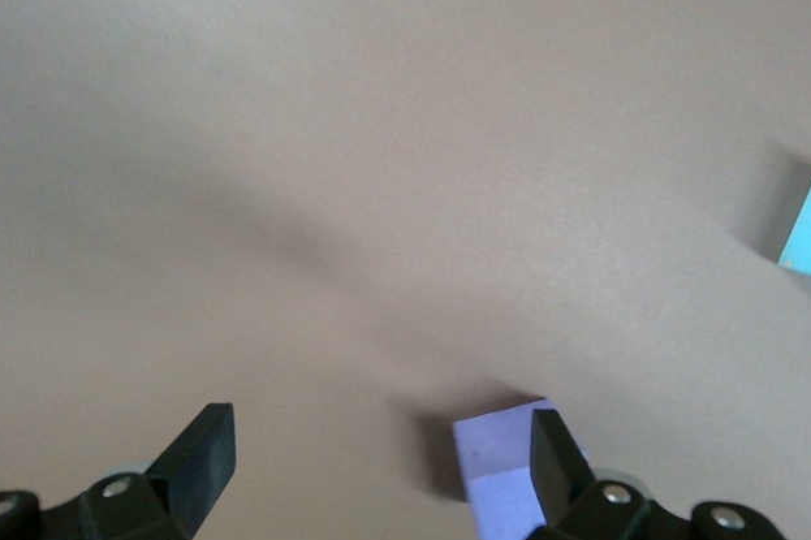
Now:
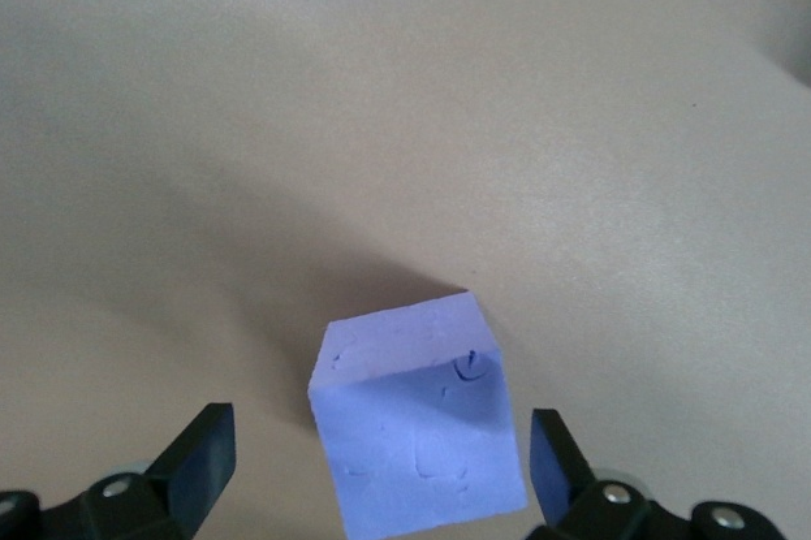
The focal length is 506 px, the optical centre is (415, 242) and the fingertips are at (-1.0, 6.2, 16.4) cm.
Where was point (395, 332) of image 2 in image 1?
[509, 434]
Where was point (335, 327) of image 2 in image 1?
[459, 426]
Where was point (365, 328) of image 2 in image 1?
[483, 429]
